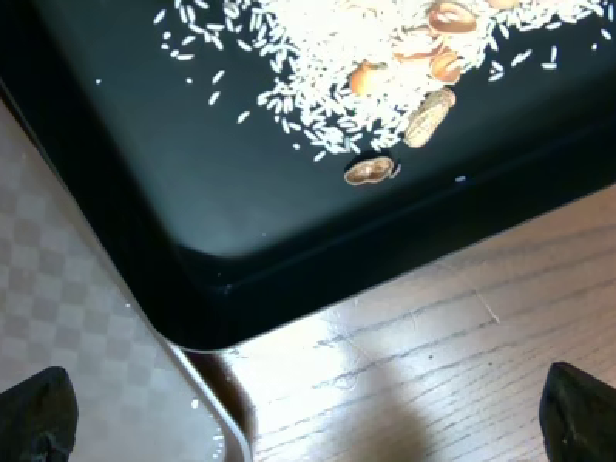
Find the distance between pixel (470,42) and the camera. In mm, please. Roughly is fine. Answer in JSON. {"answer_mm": 206}
Find the distance between pixel (426,255) and the camera. In mm, please. Roughly is fine. Answer in JSON. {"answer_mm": 200}
Find the distance between pixel (610,359) and the camera. In mm, please. Roughly is fine. Answer in JSON. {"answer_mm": 263}
Find the distance between pixel (64,141) and the camera. In mm, please. Roughly is fine. Answer in JSON. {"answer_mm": 189}
Find the distance between pixel (65,125) and the camera. In mm, please. Roughly is fine. Answer in JSON. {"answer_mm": 195}
